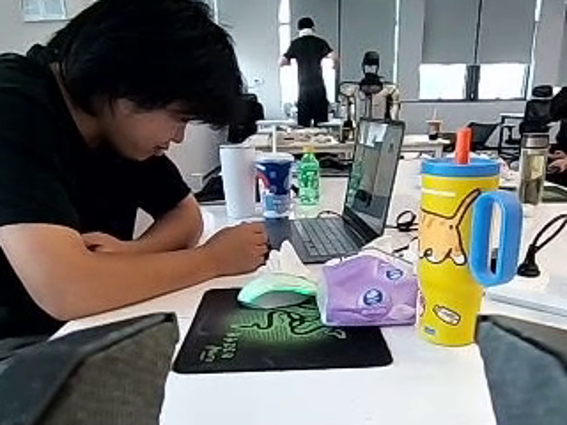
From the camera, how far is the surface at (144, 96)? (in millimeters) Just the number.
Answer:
818
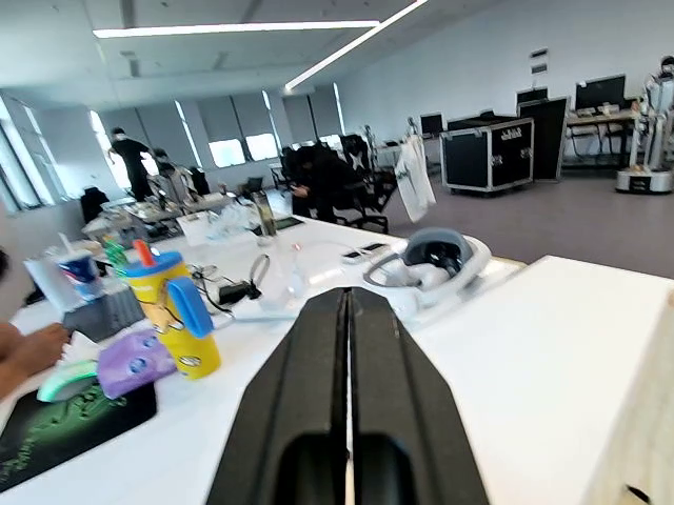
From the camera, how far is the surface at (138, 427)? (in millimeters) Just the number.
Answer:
444
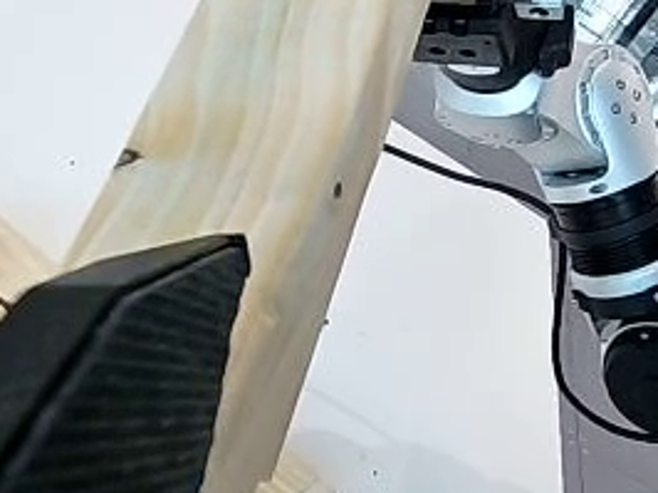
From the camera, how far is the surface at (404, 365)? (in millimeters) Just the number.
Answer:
464
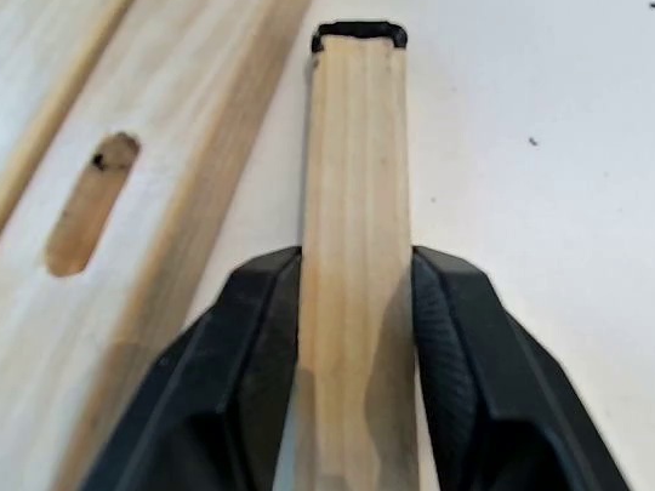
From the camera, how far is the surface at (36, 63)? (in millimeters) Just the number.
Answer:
113
